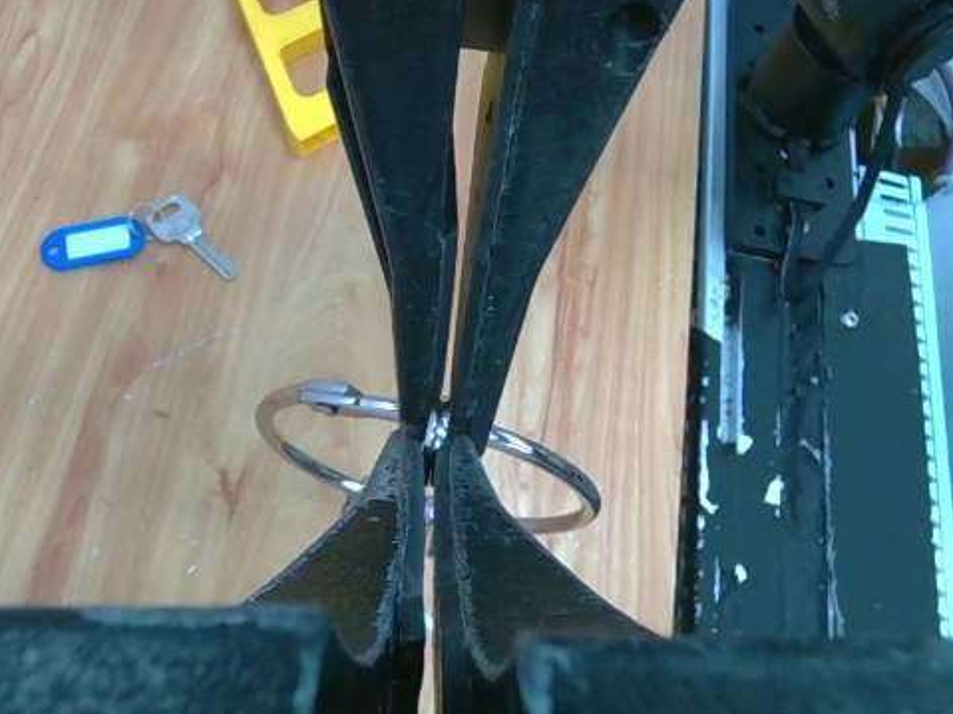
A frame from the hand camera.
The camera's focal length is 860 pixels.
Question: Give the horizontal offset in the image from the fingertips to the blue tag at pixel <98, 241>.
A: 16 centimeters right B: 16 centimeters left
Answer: B

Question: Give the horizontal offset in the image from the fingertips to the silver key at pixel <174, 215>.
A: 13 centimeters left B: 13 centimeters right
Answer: A

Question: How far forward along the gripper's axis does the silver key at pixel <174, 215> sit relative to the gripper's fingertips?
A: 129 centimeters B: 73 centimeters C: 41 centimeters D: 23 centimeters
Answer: D

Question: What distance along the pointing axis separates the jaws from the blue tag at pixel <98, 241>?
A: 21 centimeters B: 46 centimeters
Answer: A

